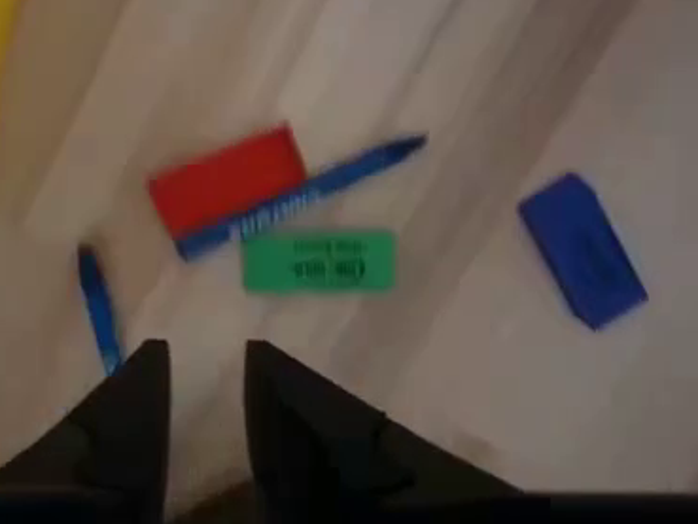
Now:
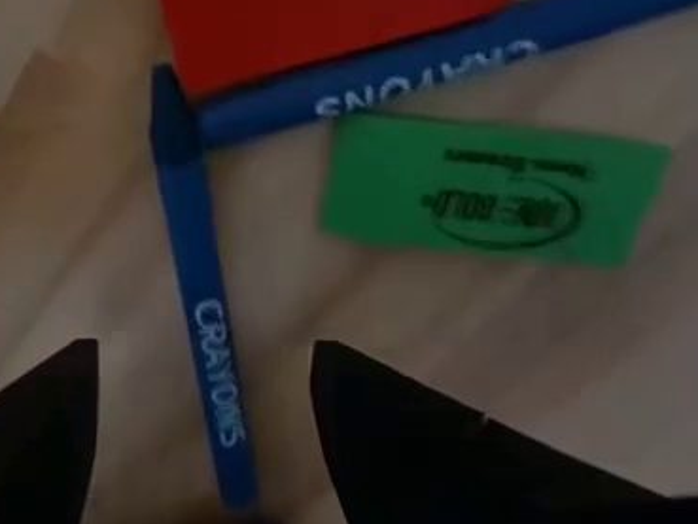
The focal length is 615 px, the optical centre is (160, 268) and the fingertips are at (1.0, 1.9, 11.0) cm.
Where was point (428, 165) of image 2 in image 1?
[288, 252]
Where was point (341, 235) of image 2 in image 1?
[257, 292]
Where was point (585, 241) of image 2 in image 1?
[369, 279]
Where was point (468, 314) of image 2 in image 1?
[331, 327]
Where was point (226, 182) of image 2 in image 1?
[198, 277]
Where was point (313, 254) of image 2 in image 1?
[246, 305]
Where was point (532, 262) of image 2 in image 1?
[352, 294]
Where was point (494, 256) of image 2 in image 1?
[332, 293]
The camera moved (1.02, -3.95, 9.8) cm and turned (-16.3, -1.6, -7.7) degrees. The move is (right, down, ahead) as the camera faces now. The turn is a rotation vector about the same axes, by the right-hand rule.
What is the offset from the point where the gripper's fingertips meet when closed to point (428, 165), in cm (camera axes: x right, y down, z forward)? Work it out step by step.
In image 1: (288, 252)
Lens distortion: small
Without the rotation = (288, 252) rotated by (16.3, 1.6, 7.7) degrees = (326, 90)
Disparity in x = 326 − 428 = -102 px
Pixels from centre = 326 − 160 = 166 px
Depth = (focal length × move right − pixels from centre × move ahead) / disparity = (615 × 1.02 − 166 × 9.8) / (-102) = (627.3 − 1626.8) / (-102) = -999.5 / (-102) = 9.8 cm
Right of the camera = (x − centre x) × depth / focal length = (428 − 160) × 9.8 / 615 = 4.3 cm
Down from the camera = (y − centre y) × depth / focal length = (165 − 268) × 9.8 / 615 = -1.6 cm
From the fingertips = (right, down, depth) − fingertips = (4.3, -1.6, 9.8) − (1.0, 1.9, 11.0) = (3.3, -3.5, -1.2) cm
Is that point where the fingertips would close? no
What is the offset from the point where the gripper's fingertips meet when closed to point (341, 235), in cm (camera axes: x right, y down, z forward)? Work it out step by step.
In image 1: (257, 292)
Lens distortion: small
Without the rotation = (257, 292) rotated by (16.3, 1.6, 7.7) degrees = (285, 129)
Disparity in y = 129 − 235 = -106 px
Pixels from centre = 129 − 268 = -139 px
Depth = (focal length × move down − pixels from centre × move ahead) / disparity = (615 × (-3.95) − (-139) × 9.8) / (-106) = (-2429.25 − (-1362.2)) / (-106) = -1067.05 / (-106) = 10.1 cm
Right of the camera = (x − centre x) × depth / focal length = (341 − 160) × 10.1 / 615 = 3.0 cm
Down from the camera = (y − centre y) × depth / focal length = (235 − 268) × 10.1 / 615 = -0.5 cm
From the fingertips = (right, down, depth) − fingertips = (3.0, -0.5, 10.1) − (1.0, 1.9, 11.0) = (2.0, -2.4, -0.9) cm
Is that point where the fingertips would close? no
